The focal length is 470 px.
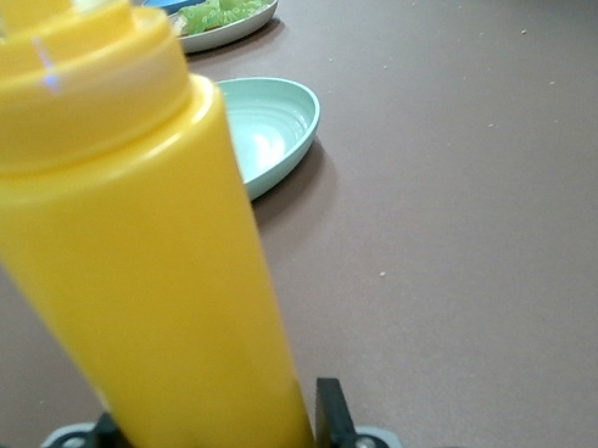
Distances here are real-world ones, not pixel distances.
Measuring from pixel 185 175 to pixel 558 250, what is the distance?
199mm

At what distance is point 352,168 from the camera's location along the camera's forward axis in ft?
1.004

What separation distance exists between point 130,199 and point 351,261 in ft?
0.595

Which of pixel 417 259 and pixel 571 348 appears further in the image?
pixel 417 259

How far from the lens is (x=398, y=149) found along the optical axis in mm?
313

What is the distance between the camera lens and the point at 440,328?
0.641 feet

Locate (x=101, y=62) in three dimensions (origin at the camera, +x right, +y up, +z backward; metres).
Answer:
(-0.027, 0.022, -0.062)

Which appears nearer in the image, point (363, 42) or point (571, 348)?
point (571, 348)

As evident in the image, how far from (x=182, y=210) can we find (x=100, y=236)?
1.2 cm

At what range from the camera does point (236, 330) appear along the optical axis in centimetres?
8.8

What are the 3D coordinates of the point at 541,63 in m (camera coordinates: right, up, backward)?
(0.185, 0.123, -0.372)

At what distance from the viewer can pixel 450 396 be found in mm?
171

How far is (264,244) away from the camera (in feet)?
0.856

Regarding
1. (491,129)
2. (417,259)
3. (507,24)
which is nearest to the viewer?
(417,259)

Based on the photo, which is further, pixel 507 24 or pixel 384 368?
pixel 507 24

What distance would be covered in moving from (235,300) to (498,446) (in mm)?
118

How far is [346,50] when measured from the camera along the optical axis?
491mm

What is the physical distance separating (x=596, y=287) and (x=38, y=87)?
211 mm

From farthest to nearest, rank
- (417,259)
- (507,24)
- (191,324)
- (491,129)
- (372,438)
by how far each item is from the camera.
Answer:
(507,24)
(491,129)
(417,259)
(372,438)
(191,324)

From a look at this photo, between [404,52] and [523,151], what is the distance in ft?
0.679

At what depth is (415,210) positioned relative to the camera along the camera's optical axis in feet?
0.850

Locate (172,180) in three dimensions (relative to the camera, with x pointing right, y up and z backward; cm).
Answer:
(-1.9, 0.6, -6.8)

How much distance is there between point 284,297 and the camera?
0.740 ft
